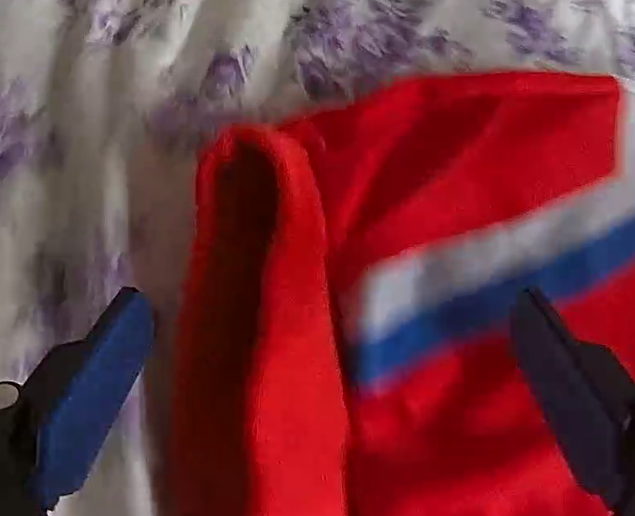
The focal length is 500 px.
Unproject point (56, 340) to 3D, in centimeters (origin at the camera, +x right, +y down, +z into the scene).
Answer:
(-8.1, 2.9, 14.1)

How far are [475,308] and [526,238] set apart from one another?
0.110ft

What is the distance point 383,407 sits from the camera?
14.3 centimetres

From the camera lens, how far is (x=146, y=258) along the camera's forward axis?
0.504 ft

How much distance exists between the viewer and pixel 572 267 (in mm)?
170

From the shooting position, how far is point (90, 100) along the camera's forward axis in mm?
162

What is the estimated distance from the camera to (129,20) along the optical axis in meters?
0.174

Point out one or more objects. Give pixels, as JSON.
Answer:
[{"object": "red waistband", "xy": [253, 361]}]

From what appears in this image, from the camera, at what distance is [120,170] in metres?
0.158

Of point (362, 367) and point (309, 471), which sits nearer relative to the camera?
point (309, 471)

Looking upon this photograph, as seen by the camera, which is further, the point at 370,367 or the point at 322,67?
the point at 322,67

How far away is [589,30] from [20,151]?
11.61 inches

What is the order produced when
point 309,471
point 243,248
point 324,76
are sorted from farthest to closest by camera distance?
1. point 324,76
2. point 243,248
3. point 309,471

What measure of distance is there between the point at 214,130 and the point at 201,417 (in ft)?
0.317

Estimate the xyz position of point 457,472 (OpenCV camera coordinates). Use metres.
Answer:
(0.042, 0.068, 0.141)

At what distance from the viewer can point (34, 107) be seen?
0.158 meters

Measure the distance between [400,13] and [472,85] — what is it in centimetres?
5.8

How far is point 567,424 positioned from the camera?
8.1 cm
